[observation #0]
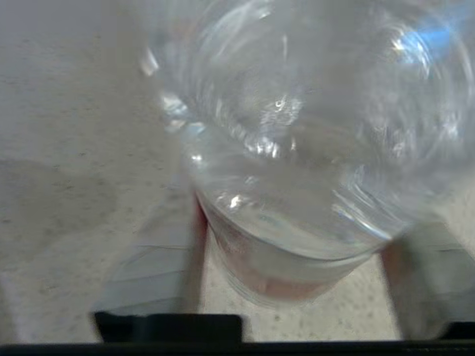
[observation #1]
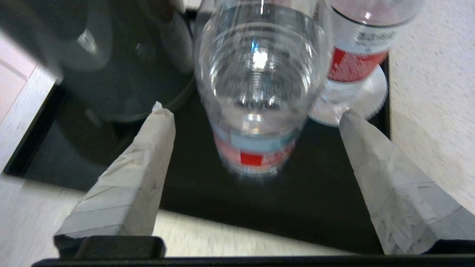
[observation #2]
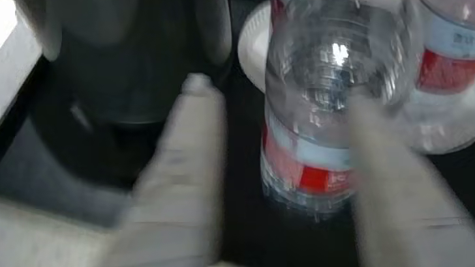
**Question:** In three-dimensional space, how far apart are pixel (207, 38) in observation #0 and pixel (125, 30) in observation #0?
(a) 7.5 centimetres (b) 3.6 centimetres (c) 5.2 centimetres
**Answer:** (c)

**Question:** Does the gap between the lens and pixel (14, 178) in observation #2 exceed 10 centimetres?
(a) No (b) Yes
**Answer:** (b)

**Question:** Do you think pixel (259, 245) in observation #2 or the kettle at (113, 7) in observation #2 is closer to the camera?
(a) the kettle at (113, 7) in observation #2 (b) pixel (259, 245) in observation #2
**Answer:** (a)

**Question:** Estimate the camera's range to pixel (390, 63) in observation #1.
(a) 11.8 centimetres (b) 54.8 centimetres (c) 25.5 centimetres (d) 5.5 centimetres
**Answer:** (c)

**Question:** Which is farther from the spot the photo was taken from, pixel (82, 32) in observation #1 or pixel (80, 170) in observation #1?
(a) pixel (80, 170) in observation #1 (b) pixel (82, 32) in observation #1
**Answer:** (a)

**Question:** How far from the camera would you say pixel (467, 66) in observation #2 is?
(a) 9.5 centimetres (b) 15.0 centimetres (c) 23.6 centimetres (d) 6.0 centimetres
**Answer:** (c)

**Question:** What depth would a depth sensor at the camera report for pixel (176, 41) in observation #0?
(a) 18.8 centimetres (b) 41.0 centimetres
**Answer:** (a)

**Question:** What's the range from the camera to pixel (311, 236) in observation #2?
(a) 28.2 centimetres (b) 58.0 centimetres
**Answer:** (a)

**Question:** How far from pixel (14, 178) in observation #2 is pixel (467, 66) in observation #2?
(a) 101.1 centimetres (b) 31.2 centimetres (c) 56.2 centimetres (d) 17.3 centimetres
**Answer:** (b)

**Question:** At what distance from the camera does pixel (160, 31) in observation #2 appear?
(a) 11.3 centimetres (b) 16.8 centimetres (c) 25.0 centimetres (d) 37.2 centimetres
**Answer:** (c)

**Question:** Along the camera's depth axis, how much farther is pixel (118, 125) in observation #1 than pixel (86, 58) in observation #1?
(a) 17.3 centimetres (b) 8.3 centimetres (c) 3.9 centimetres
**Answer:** (b)

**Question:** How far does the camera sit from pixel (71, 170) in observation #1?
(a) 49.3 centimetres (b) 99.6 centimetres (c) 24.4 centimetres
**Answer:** (c)

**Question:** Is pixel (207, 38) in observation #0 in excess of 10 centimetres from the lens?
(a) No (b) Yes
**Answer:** (b)

